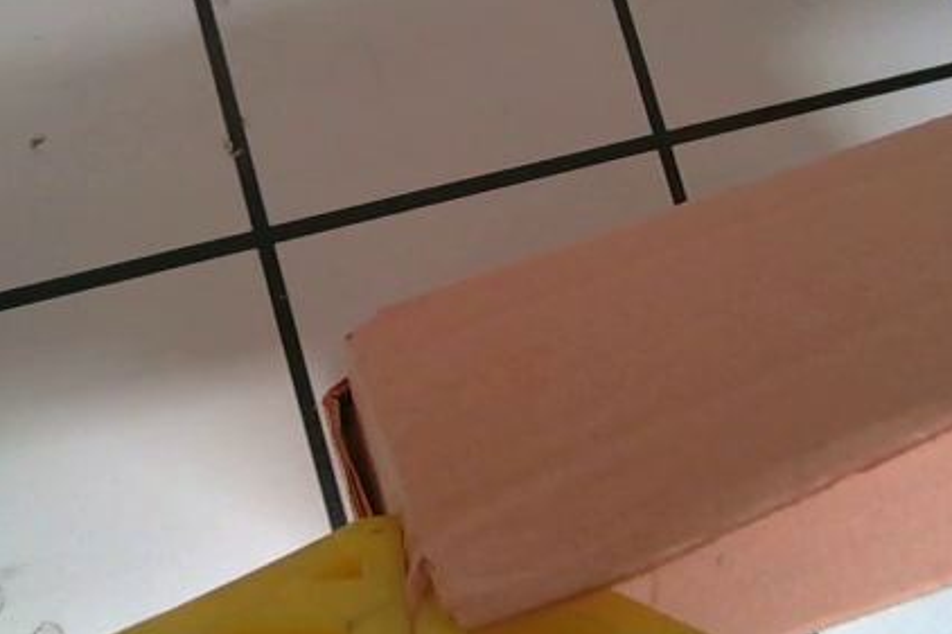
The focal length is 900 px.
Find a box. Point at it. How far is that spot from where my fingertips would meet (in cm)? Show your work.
Where the fingertips would meet: at (404, 571), depth ≈ 9.4 cm
Box: at (804, 400), depth ≈ 8.1 cm
Forward = object depth - fingertip depth = 8.1 - 9.4 = -1.3 cm
Right of the fingertips ≈ 3.6 cm
Down from the fingertips ≈ -2.0 cm
Total distance = √(forward² + right² + down²) = √((-1.3)² + 3.6² + (-2.0)²) = 4.3 cm
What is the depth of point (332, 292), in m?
0.20
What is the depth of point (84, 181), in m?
0.19
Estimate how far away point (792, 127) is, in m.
0.23
